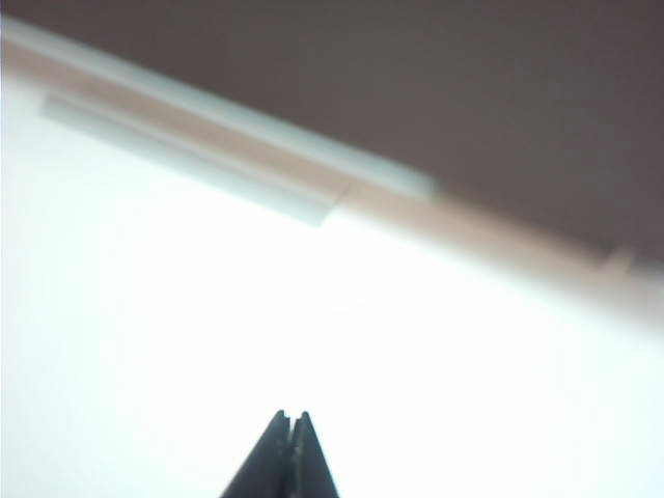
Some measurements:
How far off is the spot at <409, 131> from whoever took this picture? around 55.9 centimetres
How far off is the spot at <369, 474> from whoever took this picture? around 29.3 centimetres
How far off is the spot at <385, 35> from whoever took this picture? around 50.3 centimetres
How far off is the spot at <137, 203> from whoever took this picture? around 46.0 centimetres
How far off is the spot at <337, 387> from whoever took this picture? around 33.9 centimetres
How far off is the spot at <525, 266> from whoever took this picture? around 51.5 centimetres
